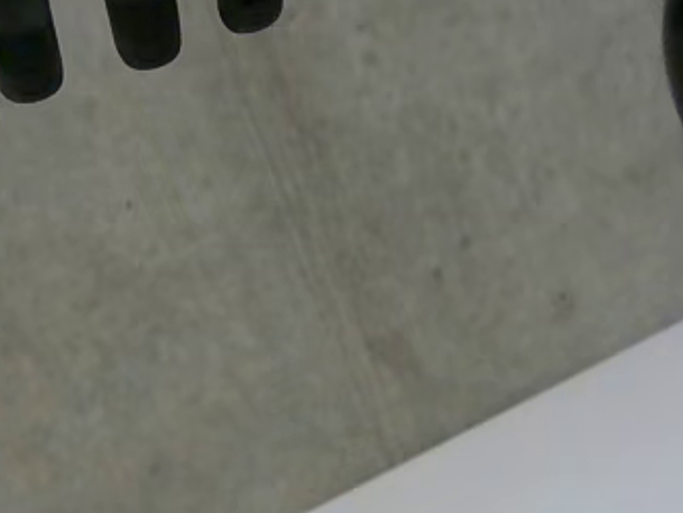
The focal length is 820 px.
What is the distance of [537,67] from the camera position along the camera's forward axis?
31.04 inches

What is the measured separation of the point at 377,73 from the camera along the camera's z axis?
0.739m

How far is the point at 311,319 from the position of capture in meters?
0.728

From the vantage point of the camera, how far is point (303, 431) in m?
0.729

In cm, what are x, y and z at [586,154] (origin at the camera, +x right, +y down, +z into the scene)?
(23.3, -9.6, 80.9)

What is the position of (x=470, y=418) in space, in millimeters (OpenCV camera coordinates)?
(123, 156, 781)

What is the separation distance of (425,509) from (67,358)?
32.2cm

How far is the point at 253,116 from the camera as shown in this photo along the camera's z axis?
70.5 cm

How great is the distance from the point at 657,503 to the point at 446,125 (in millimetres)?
375

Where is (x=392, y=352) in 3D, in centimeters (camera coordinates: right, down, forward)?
(4.6, 9.0, 75.4)

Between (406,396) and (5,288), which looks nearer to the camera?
(5,288)

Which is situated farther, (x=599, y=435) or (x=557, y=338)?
(x=557, y=338)

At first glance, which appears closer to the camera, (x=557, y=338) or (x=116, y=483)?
(x=116, y=483)

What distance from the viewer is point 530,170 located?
2.595 feet

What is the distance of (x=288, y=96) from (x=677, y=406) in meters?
0.412

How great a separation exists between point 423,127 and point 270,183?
15.1 centimetres

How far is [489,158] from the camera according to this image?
77.7 cm

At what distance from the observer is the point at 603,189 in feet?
2.680

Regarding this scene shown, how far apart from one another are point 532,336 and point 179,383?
1.128 feet

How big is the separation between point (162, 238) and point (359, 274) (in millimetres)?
179

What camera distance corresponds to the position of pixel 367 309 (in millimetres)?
745
